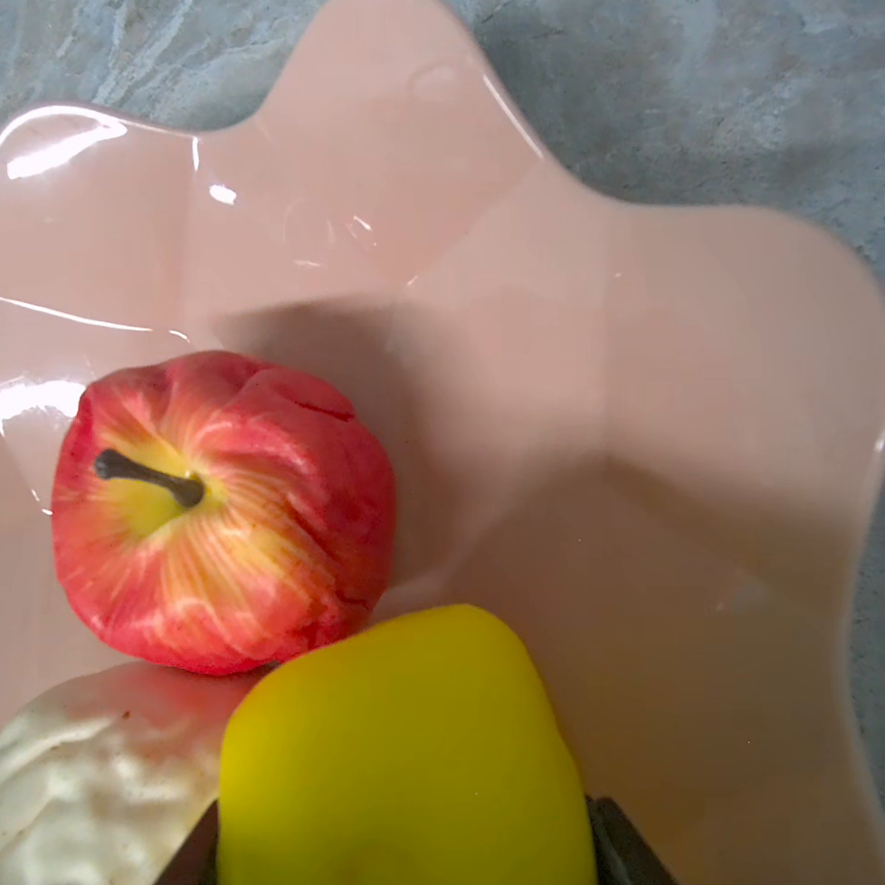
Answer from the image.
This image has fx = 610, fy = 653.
1. From which side should air be blown at the wrinkled beige ball to move it toward the photo's middle, right or left? Answer in JSON.
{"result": "left"}
2. If we cropped this photo down to only its right half, would the streaked red apple still be in it? Answer in JSON.
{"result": "no"}
3. In a mirror-image copy of this photo, is the streaked red apple to the right or left of the wrinkled beige ball? Answer in JSON.
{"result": "left"}
4. Suppose the photo fades out column by column, beginning on the left. Is the shallow salmon-pink bowl at pixel 646,373 gone before the middle of the picture? Answer in JSON.
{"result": "no"}
5. After a horizontal flip (left swapped with right), which half of the image would the part of the shallow salmon-pink bowl at pixel 646,373 be in, right or left? Answer in JSON.
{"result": "left"}
